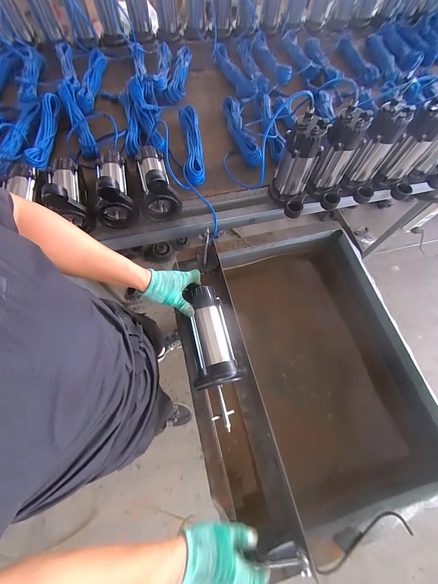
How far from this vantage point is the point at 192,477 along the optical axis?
1.098 m

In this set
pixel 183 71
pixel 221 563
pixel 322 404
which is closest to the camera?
pixel 221 563

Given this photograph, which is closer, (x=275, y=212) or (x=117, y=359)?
(x=117, y=359)

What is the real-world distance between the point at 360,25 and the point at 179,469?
2408 millimetres

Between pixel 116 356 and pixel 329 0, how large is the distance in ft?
5.790

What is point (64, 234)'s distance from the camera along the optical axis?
39.1 cm

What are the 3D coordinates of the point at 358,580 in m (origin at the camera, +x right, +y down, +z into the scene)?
(0.627, 1.296, 1.038)

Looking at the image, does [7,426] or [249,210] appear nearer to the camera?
[7,426]

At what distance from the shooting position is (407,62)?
1016 millimetres

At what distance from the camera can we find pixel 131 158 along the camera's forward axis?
79.8cm

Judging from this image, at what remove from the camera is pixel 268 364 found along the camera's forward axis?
782 millimetres

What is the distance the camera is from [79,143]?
0.800m

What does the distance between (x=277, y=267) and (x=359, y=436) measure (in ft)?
1.898

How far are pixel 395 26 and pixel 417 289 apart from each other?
4.621ft

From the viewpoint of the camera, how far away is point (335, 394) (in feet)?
2.404

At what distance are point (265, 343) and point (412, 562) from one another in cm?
123.0

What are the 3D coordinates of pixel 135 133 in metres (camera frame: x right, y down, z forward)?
(-0.314, -0.596, 0.867)

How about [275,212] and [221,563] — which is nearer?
[221,563]

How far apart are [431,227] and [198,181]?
1.703 metres

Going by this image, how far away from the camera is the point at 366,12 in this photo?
45.69 inches

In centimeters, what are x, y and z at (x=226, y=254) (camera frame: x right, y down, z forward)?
(2.4, -11.7, 71.7)

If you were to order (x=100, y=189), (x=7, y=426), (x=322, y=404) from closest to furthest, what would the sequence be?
1. (x=7, y=426)
2. (x=100, y=189)
3. (x=322, y=404)

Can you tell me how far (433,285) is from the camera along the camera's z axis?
1.513 m
